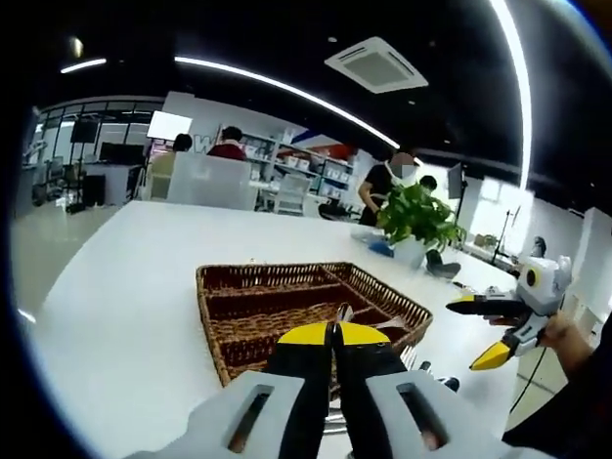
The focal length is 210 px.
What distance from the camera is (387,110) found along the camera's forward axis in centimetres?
317.3

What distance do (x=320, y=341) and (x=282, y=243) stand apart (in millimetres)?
611

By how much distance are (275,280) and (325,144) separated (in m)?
5.669

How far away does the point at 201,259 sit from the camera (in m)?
0.430

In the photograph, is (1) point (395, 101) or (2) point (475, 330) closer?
(2) point (475, 330)

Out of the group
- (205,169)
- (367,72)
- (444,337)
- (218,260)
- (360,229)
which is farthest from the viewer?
(367,72)

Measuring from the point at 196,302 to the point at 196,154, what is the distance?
905 mm

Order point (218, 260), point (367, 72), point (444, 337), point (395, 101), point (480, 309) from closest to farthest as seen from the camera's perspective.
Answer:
point (480, 309), point (444, 337), point (218, 260), point (367, 72), point (395, 101)

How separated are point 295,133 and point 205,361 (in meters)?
5.677

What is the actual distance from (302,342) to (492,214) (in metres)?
5.398

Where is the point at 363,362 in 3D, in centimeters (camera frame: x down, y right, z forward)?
(5.3, 2.2, 6.8)

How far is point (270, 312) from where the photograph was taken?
1.004 feet

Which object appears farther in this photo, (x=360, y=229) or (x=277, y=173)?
(x=277, y=173)

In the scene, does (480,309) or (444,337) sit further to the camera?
(444,337)

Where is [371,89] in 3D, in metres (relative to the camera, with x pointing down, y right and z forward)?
(-1.975, 0.856, 2.318)

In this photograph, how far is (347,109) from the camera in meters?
3.698

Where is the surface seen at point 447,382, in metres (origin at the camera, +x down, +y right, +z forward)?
(0.203, 0.182, 0.169)

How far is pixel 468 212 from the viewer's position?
12.573 ft

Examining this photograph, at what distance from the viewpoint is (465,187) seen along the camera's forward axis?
168.9 centimetres

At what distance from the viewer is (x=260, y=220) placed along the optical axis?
3.112ft

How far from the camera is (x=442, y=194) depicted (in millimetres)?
4201

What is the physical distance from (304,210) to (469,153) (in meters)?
3.856

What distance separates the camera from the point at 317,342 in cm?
8.5
